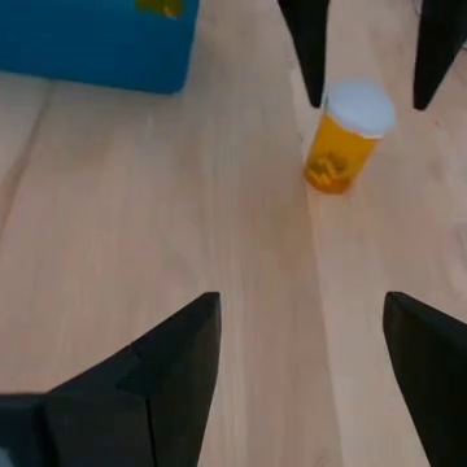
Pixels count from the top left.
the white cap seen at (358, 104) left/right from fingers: 4.9 cm right
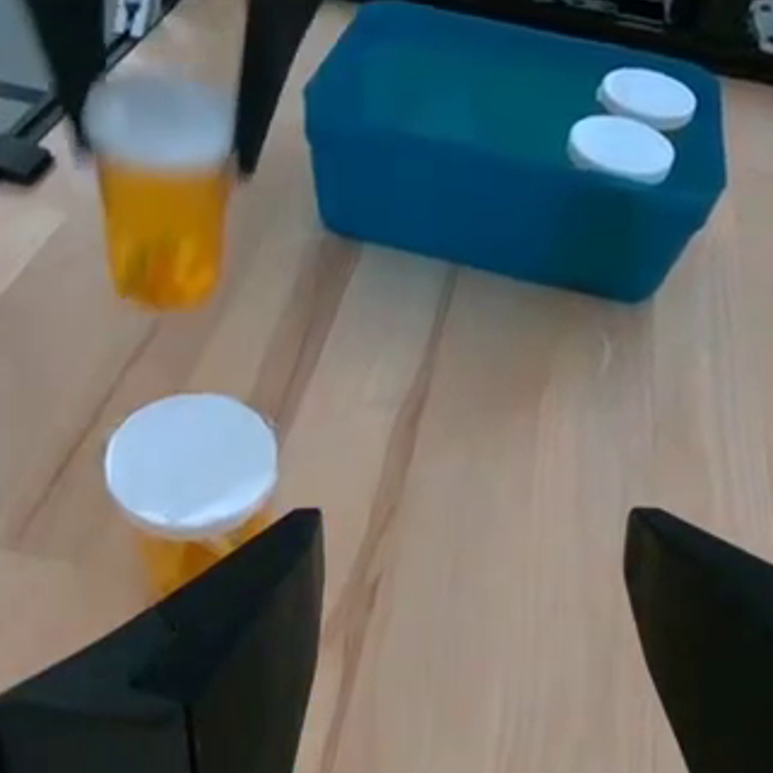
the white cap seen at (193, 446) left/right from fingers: 6.6 cm left
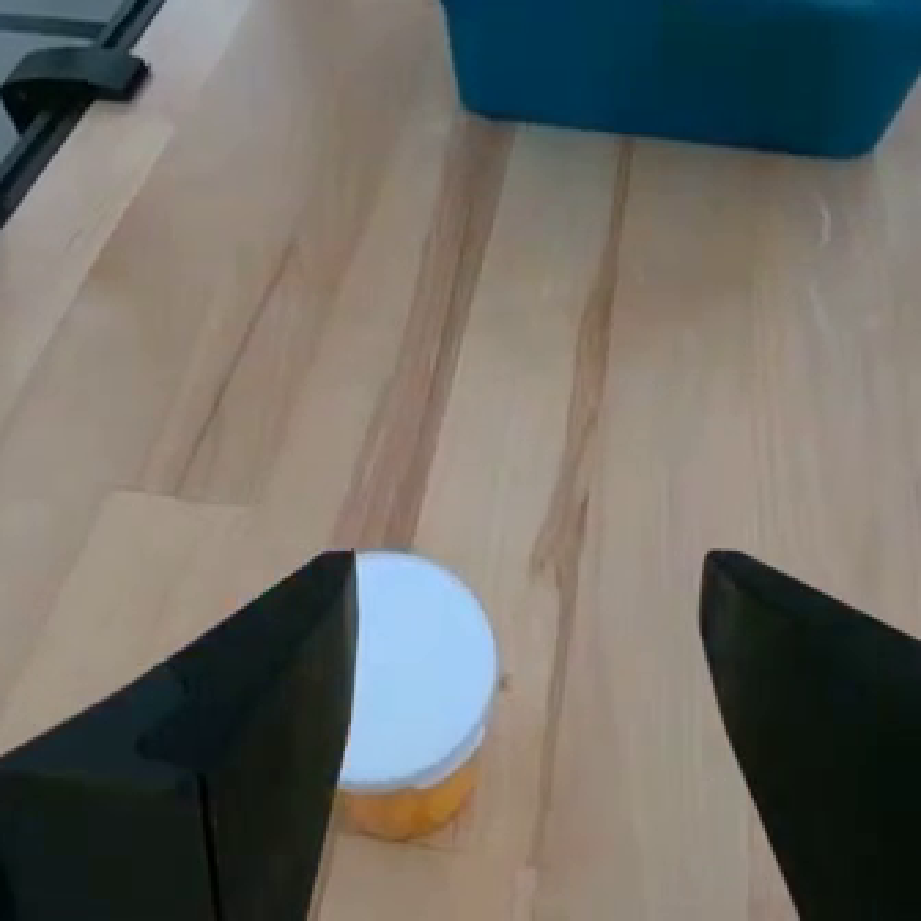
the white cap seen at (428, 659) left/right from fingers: 1.3 cm left
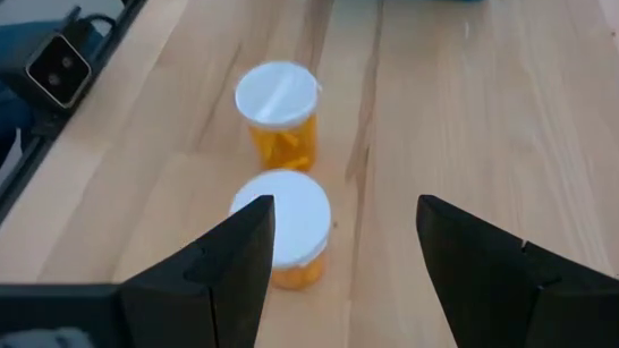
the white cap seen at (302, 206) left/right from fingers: 1.4 cm left
